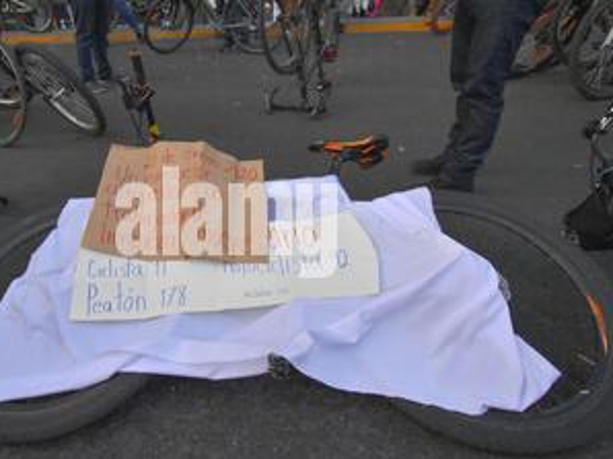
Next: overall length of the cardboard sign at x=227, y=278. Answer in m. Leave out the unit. 0.73
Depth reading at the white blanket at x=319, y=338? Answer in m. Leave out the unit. 1.28
